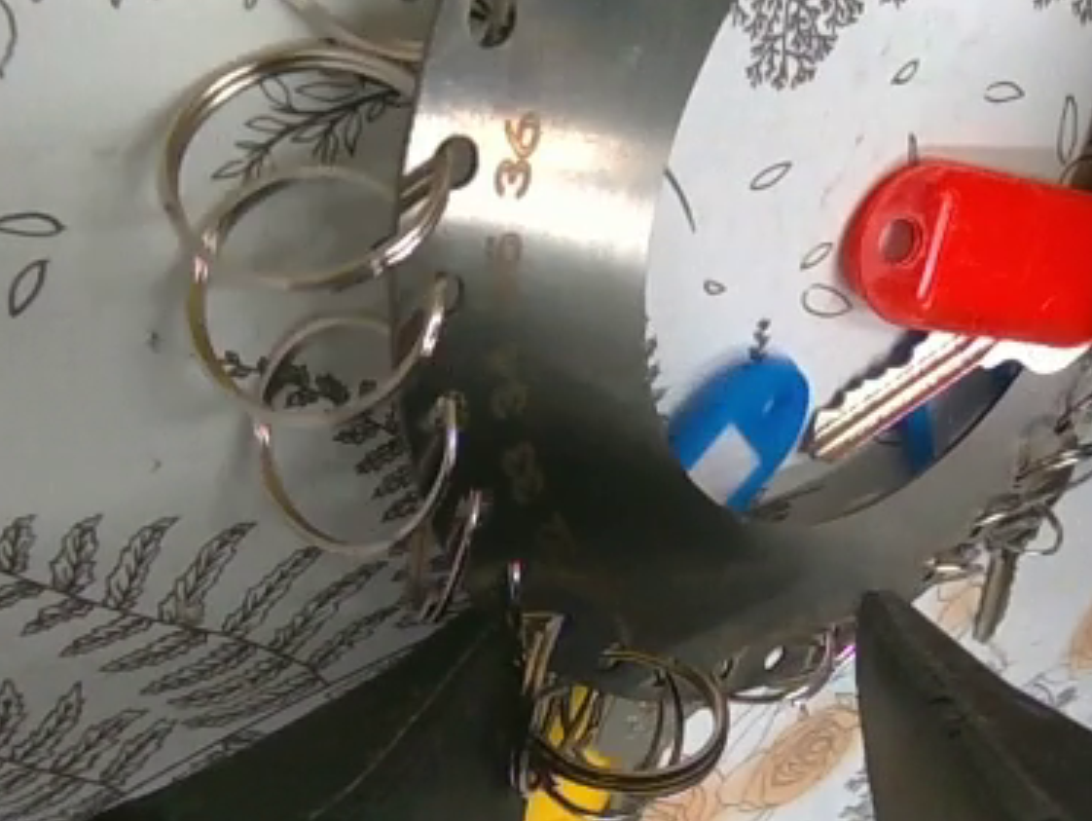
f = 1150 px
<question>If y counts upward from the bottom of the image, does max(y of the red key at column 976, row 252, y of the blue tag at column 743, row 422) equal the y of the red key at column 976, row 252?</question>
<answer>Yes.</answer>
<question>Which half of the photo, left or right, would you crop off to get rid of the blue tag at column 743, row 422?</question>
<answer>Right.</answer>
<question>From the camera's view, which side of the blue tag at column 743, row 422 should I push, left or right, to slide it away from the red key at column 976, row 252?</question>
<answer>Right.</answer>
